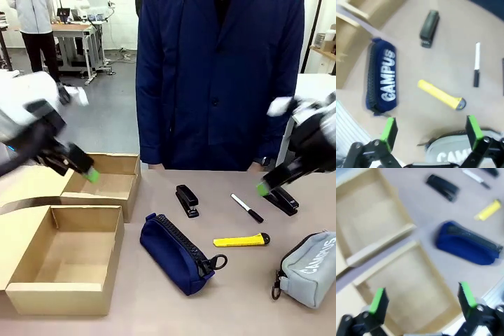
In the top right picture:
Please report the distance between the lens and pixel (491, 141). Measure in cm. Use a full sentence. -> The range from the camera to pixel (491, 141) is 9.3 centimetres.
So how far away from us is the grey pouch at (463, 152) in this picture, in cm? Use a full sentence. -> Relative to the camera, the grey pouch at (463, 152) sits at a depth of 26.7 centimetres.
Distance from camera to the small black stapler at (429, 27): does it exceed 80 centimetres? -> No
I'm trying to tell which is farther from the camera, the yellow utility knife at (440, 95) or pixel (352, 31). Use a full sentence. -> Comparing the yellow utility knife at (440, 95) with pixel (352, 31), the object at greater depth is pixel (352, 31).
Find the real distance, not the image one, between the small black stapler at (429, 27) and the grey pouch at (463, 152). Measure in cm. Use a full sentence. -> The real-world distance between the small black stapler at (429, 27) and the grey pouch at (463, 152) is approximately 34.4 centimetres.
